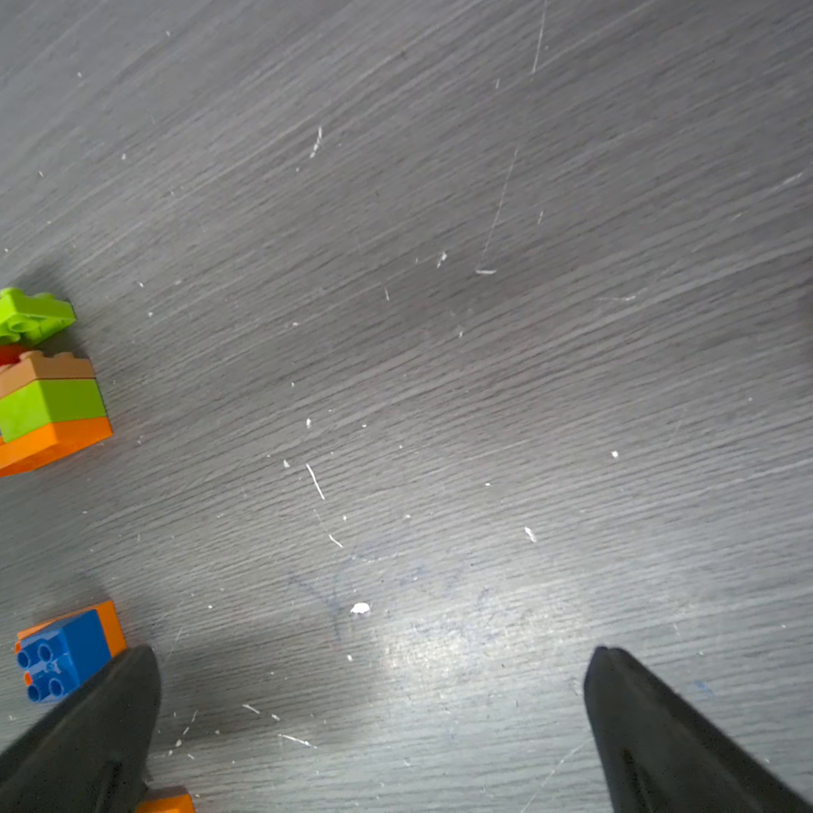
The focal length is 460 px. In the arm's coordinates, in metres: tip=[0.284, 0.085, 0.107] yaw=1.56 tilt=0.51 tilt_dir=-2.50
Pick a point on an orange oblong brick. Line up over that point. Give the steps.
Orange oblong brick: at (59, 438)
Spot straight below the gripper: (464, 525)
Gap right in the picture ≈ -0.181 m
Gap up in the picture ≈ 0.029 m
Picture right, in the arm's axes = (cos(yaw), sin(yaw)) = (cos(1.56), sin(1.56)) = (0.011, 1.000)
Picture up, in the arm's axes = (-sin(yaw), cos(yaw)) = (-1.000, 0.011)
Move = gap right × picture right + gap up × picture up = -0.181 × (0.011, 1.000) + 0.029 × (-1.000, 0.011) = (-0.031, -0.181) m
New position = tip + move = (0.284, 0.085) + (-0.031, -0.181) = (0.253, -0.096) m
Distance to move = √((-0.031)² + (-0.181)²) = 0.184 m
Already lined up (within 0.02 m)? 0.184 ≥ 0.02, so no
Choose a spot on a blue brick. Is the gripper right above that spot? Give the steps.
Blue brick: at (64, 653)
Spot straight below the gripper: (464, 525)
Gap right in the picture ≈ -0.186 m
Gap up in the picture ≈ -0.069 m
Picture right, in the arm's axes = (cos(yaw), sin(yaw)) = (cos(1.56), sin(1.56)) = (0.011, 1.000)
Picture up, in the arm's axes = (-sin(yaw), cos(yaw)) = (-1.000, 0.011)
Move = gap right × picture right + gap up × picture up = -0.186 × (0.011, 1.000) + (-0.069) × (-1.000, 0.011) = (0.067, -0.187) m
New position = tip + move = (0.284, 0.085) + (0.067, -0.187) = (0.351, -0.102) m
Distance to move = √(0.067² + (-0.187)²) = 0.199 m
Lined up (within 0.02 m)? 0.199 ≥ 0.02, so no
